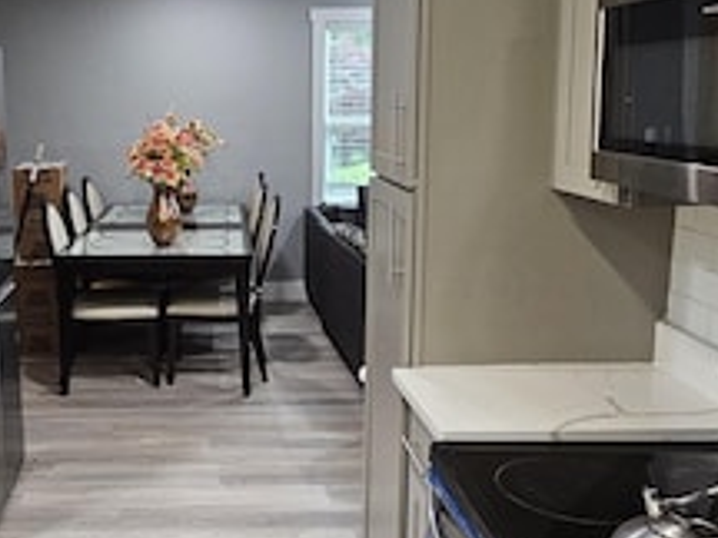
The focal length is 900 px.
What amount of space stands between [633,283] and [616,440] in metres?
0.51

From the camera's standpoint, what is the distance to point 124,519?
3.20 metres

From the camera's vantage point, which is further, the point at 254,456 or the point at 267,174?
the point at 267,174

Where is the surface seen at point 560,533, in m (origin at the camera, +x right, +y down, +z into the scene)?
(0.28, 0.39, 1.44)

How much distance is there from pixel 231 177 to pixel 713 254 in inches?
193

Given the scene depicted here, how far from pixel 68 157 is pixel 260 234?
7.43ft

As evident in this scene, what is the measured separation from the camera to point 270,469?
3.70 meters

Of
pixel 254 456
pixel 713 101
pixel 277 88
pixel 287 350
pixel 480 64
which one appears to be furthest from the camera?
pixel 277 88

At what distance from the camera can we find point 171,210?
4.78 meters

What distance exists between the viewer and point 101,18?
624 cm

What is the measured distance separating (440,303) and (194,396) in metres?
2.68

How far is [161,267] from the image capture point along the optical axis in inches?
177

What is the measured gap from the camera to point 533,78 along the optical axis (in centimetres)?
200

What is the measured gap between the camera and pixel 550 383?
2.07 m

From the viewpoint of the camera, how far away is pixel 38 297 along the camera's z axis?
15.6 feet

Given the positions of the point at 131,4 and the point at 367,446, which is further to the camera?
the point at 131,4

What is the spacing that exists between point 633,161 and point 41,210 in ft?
11.8

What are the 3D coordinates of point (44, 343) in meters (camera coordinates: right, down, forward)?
(-1.79, 0.43, 4.91)

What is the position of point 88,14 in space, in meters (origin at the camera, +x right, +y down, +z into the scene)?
(-1.97, -1.84, 6.23)

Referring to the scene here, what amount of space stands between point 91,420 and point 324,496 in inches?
51.4

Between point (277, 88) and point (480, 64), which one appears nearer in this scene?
point (480, 64)

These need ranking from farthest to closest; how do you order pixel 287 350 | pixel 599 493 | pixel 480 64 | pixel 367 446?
pixel 287 350 > pixel 367 446 > pixel 480 64 > pixel 599 493

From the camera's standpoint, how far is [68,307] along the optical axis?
4391mm
